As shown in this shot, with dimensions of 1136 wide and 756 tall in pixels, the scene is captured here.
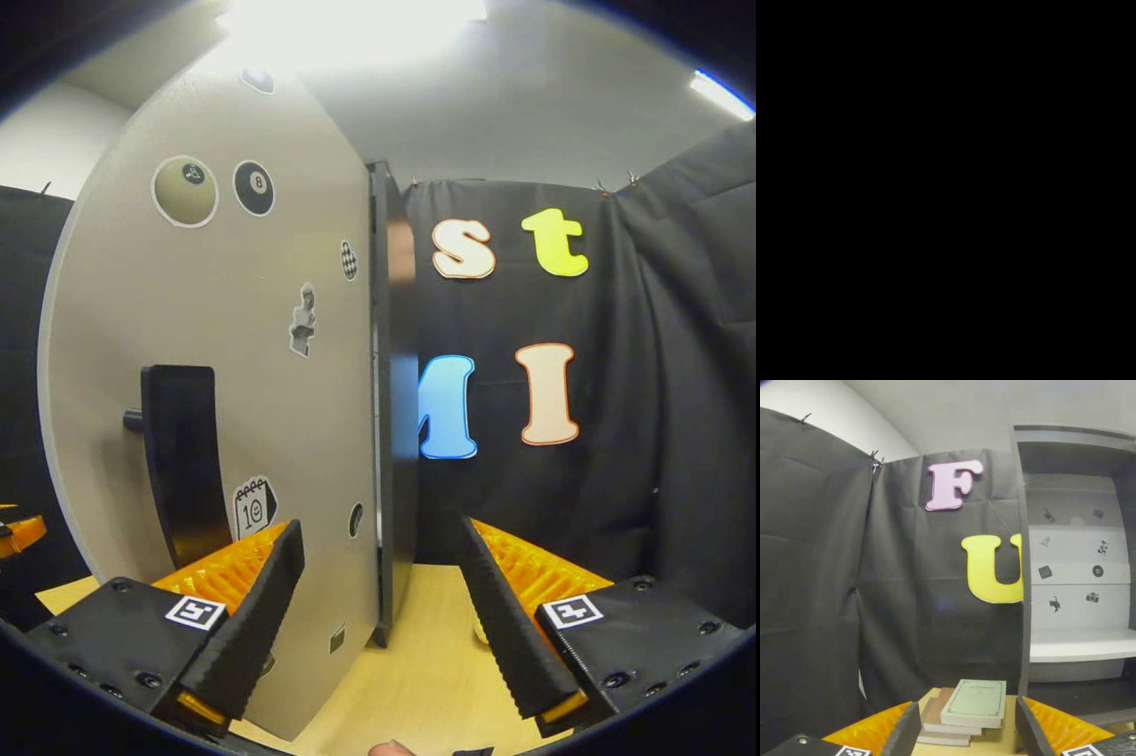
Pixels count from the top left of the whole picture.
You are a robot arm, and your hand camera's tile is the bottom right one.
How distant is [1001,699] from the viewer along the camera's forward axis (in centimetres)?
55.7

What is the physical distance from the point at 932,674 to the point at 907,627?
274mm

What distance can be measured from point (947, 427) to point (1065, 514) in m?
2.294

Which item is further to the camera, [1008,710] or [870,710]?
[870,710]

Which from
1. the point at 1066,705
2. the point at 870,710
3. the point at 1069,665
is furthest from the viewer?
the point at 870,710

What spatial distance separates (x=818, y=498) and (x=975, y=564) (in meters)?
0.801

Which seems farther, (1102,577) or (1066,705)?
(1102,577)

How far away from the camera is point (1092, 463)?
56.8 centimetres

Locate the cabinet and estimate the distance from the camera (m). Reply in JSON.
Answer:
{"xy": [1082, 581], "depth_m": 0.651}

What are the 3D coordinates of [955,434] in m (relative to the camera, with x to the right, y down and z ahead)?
(0.052, -1.894, 2.325)

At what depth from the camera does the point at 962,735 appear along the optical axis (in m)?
0.462

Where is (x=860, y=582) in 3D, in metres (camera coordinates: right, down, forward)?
(-0.439, 0.072, 1.054)

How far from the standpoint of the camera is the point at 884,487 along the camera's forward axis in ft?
3.888

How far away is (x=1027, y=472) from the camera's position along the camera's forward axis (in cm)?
75.2

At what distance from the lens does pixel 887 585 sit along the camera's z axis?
101.6 centimetres

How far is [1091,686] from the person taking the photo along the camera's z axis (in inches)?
19.99

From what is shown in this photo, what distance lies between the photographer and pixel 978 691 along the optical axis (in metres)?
0.632

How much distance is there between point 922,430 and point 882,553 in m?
2.214
